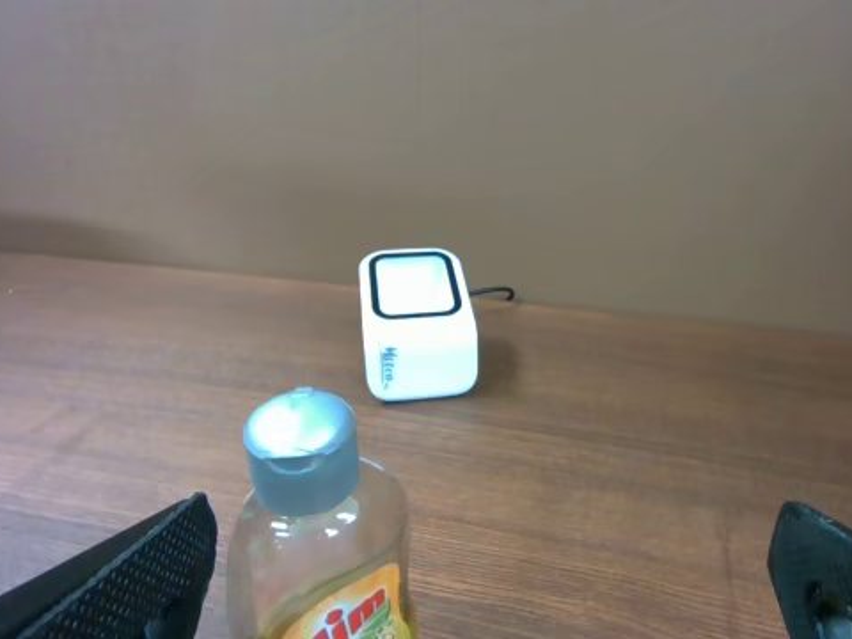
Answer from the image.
Question: Estimate how far the white barcode scanner sits to the left or right of the gripper tips. [cm] Use signs: + is right.
Answer: -6.3

Question: whats the distance gripper tips -> the bottle
[cm]
Answer: 9.5

Question: Please tell me the depth of the white barcode scanner as seen from the camera. [cm]
Answer: 46.4

